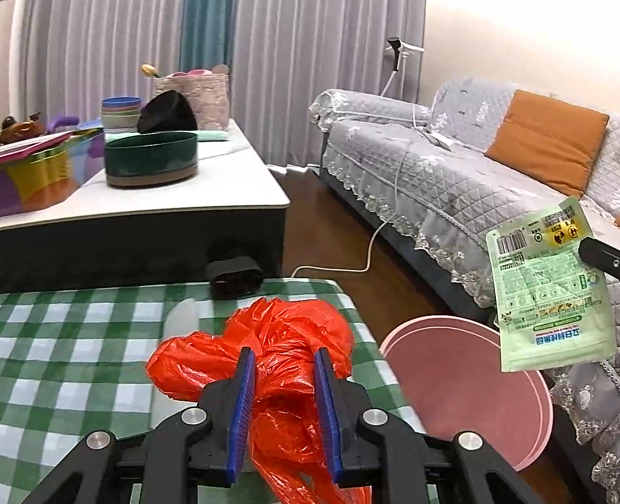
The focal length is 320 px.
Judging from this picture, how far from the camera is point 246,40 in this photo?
171.7cm

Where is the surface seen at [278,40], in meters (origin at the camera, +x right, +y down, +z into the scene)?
(-0.180, -1.420, 1.772)

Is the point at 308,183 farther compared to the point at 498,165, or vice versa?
the point at 308,183

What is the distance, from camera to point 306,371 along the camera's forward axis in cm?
12.1

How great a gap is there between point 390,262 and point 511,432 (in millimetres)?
825

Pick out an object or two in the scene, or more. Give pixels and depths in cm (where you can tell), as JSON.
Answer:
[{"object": "black case", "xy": [235, 273], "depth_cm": 33.7}, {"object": "crumpled red plastic bag", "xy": [281, 354], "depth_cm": 12.9}, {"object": "green sachet", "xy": [549, 286], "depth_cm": 19.0}, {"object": "pink bin", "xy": [466, 390], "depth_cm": 42.6}, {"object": "green-checked table", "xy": [3, 354]}]

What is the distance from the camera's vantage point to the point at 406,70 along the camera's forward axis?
2.01 metres

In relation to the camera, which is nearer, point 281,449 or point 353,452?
point 353,452

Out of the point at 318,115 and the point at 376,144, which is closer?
the point at 376,144

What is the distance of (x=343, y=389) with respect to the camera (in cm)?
8.7

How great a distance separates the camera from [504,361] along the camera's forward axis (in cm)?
20.1

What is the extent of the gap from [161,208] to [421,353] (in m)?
0.39

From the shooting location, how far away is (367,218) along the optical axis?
1.29 metres

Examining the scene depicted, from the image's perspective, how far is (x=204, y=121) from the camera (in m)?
0.78

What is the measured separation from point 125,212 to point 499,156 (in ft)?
4.45

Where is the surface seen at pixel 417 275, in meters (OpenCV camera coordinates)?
(0.378, 0.079, 1.062)

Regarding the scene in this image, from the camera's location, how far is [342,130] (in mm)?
1481

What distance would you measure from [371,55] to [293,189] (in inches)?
49.05
